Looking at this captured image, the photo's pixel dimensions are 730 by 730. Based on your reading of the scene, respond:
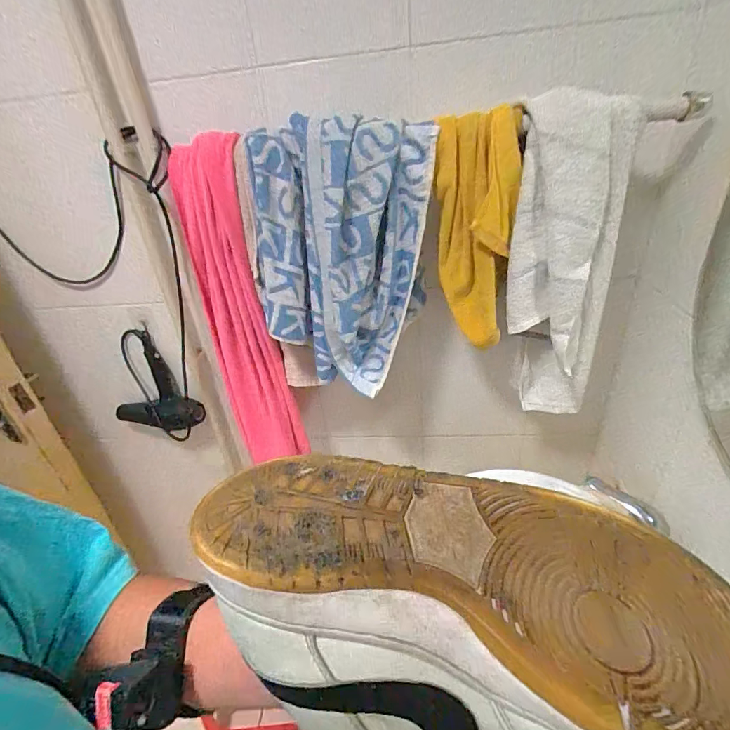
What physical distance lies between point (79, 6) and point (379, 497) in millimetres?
834

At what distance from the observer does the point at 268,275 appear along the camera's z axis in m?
0.643

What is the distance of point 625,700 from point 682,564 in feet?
0.256

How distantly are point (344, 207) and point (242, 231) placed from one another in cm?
17.3

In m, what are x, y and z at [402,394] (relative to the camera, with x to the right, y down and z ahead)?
(0.073, 0.058, 0.807)

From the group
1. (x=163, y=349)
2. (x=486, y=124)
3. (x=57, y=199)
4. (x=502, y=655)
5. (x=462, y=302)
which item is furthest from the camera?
(x=163, y=349)

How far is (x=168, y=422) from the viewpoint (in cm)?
101.9

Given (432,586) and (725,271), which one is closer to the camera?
(432,586)

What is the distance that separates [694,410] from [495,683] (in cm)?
70.4

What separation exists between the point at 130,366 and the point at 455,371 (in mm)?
764

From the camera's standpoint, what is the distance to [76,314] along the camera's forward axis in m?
0.930

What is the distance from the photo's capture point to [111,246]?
2.751 feet

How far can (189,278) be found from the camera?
0.807m

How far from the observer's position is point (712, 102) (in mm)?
550

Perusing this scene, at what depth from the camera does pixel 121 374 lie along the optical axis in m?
1.002

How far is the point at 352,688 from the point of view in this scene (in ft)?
0.586

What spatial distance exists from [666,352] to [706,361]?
0.184 feet

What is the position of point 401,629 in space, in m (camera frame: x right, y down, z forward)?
(0.016, 0.113, 0.176)

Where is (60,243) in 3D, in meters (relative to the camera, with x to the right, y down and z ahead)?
(-0.625, -0.250, 0.845)

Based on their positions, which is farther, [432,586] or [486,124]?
[486,124]

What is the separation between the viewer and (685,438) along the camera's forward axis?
2.207 ft

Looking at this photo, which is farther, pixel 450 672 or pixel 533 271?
pixel 533 271

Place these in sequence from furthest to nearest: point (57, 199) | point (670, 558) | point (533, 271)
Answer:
point (57, 199) > point (533, 271) > point (670, 558)
